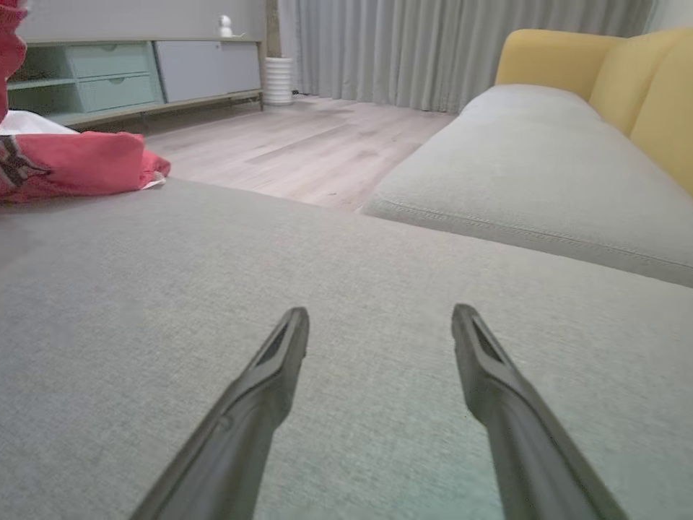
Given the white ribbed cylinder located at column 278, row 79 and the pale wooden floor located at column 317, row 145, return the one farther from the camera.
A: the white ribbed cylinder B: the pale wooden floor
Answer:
A
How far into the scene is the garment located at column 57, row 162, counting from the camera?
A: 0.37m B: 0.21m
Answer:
A
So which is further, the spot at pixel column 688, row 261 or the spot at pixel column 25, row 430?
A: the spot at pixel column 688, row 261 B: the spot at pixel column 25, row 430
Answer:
A
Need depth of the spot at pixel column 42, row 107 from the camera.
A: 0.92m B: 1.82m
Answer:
B
